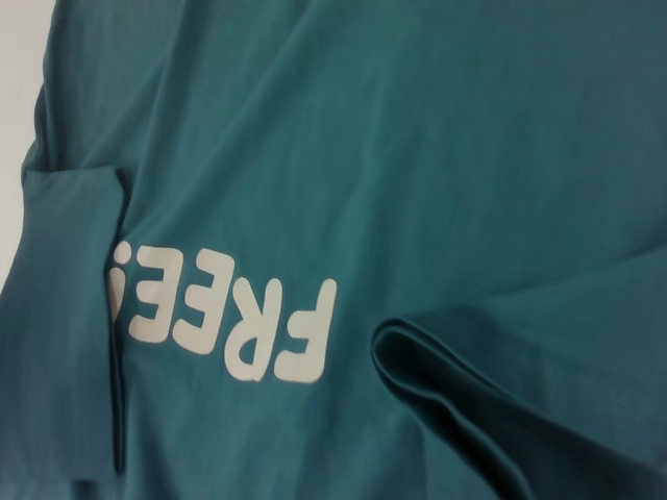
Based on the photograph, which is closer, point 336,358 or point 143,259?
point 336,358

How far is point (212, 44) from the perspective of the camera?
0.379 meters

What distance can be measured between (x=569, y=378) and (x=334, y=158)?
0.482 ft

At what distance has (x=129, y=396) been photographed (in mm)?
350

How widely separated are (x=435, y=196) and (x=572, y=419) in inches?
3.99

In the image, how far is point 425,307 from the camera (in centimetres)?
25.0

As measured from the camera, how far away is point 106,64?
1.452 ft

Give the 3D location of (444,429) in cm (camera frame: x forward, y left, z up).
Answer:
(23.4, -3.9, -6.5)

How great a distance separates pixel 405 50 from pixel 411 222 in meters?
0.083

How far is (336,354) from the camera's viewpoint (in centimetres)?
27.1

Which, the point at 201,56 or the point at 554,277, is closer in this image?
the point at 554,277

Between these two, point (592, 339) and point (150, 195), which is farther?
point (150, 195)

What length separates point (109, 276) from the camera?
380 millimetres

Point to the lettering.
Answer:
(215, 304)

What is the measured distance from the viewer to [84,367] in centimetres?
37.1

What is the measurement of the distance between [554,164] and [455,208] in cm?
4.1

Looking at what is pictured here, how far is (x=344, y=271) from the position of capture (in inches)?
11.03

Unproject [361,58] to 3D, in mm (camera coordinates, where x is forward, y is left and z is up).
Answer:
(304, -10, 93)
